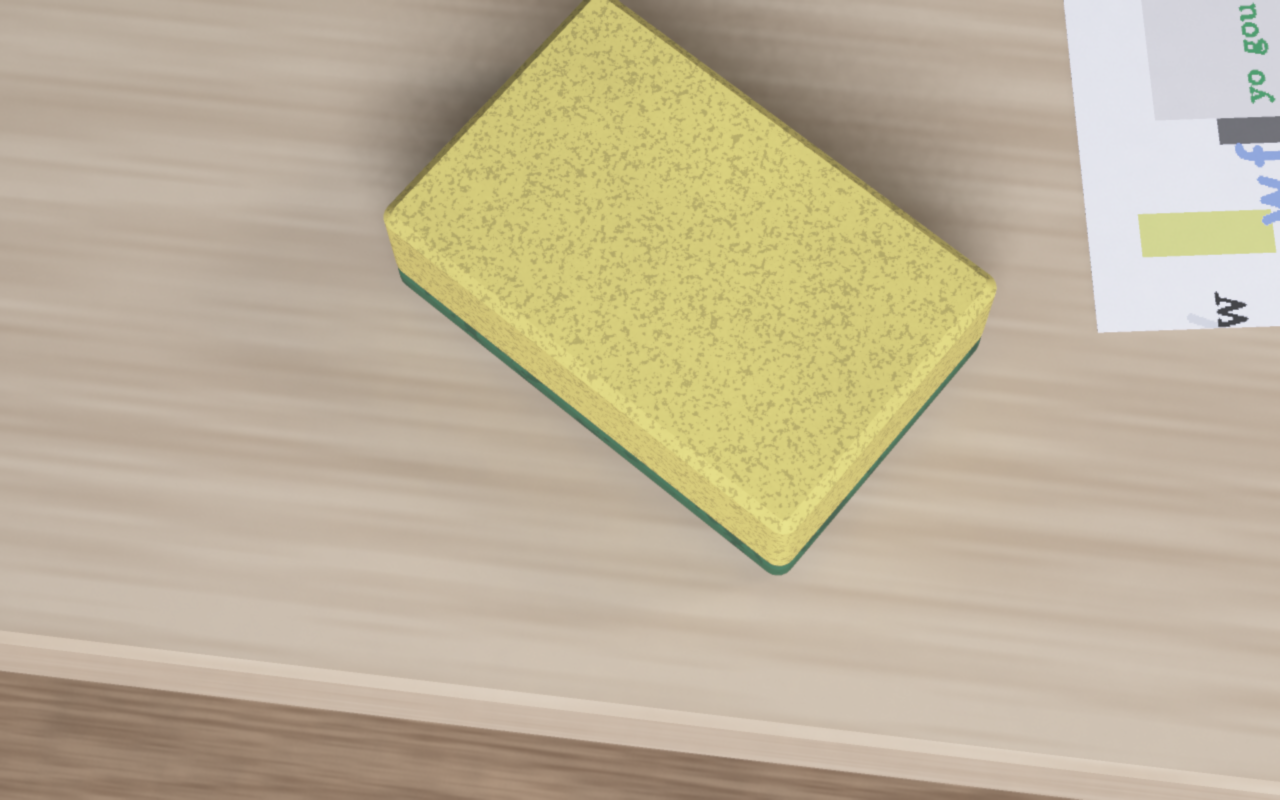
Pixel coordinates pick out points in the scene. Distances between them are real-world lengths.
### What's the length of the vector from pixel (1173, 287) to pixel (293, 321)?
17.2 cm.

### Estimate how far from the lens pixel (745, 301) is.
43.4 cm.

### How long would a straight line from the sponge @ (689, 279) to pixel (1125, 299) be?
9.0 cm.

